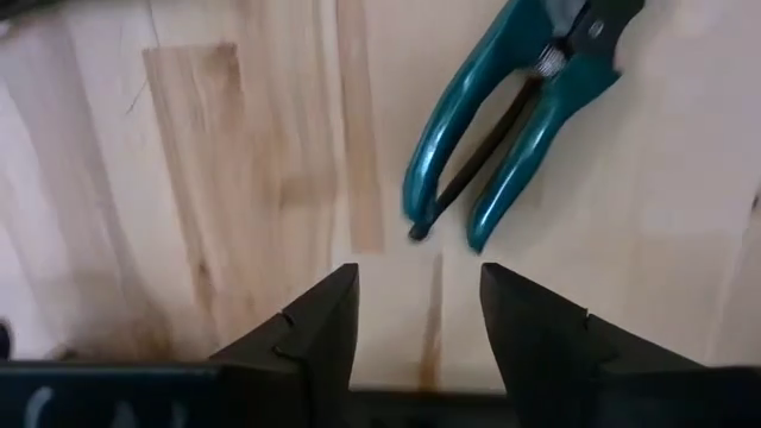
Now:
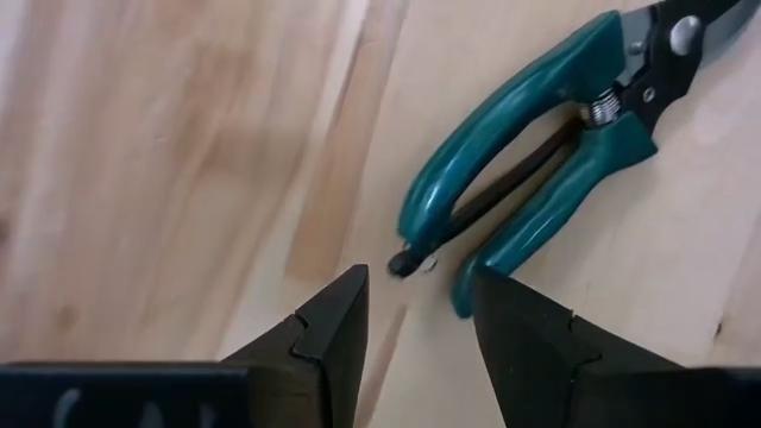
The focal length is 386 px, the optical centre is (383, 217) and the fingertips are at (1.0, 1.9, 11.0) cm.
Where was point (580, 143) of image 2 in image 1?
[542, 94]
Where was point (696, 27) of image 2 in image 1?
out of view
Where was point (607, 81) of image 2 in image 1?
[542, 40]
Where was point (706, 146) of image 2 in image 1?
[694, 38]
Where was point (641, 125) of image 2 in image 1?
[592, 61]
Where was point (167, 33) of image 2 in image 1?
[230, 135]
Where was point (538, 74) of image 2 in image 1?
[477, 62]
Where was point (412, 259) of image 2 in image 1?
[421, 229]
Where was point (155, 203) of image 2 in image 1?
[265, 235]
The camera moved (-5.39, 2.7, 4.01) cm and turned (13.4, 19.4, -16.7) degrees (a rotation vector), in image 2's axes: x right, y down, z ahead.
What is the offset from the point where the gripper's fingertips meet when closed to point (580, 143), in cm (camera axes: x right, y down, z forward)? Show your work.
In image 1: (542, 94)
Lens distortion: small
Without the rotation = (542, 94) rotated by (-13.4, -19.4, 16.7) degrees = (414, 220)
Parallax in x = 414 - 580 = -166 px
Pixels from centre = 414 - 383 = 31 px
Depth = (focal length * move right - pixels from centre * move ahead) / parallax = (386 * (-5.39) - 31 * 4.01) / (-166) = (-2080.54 - 124.31) / (-166) = -2204.85 / (-166) = 13.3 cm
Right of the camera = (x - centre x) * depth / focal length = (580 - 383) * 13.3 / 386 = 6.8 cm
Down from the camera = (y - centre y) * depth / focal length = (143 - 217) * 13.3 / 386 = -2.5 cm
From the fingertips = (right, down, depth) - fingertips = (6.8, -2.5, 13.3) - (1.0, 1.9, 11.0) = (5.8, -4.4, 2.3) cm
Is that point where the fingertips would close? no
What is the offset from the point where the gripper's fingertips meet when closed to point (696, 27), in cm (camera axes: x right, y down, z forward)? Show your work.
In image 1: out of view, so can't triangulate
Depth ≈ 13.0 cm
Right of the camera ≈ 10.7 cm
Down from the camera ≈ -6.5 cm
From the fingertips = (right, down, depth) - fingertips = (10.7, -6.5, 13.0) - (1.0, 1.9, 11.0) = (9.7, -8.4, 2.0) cm
Is that point where the fingertips would close? no
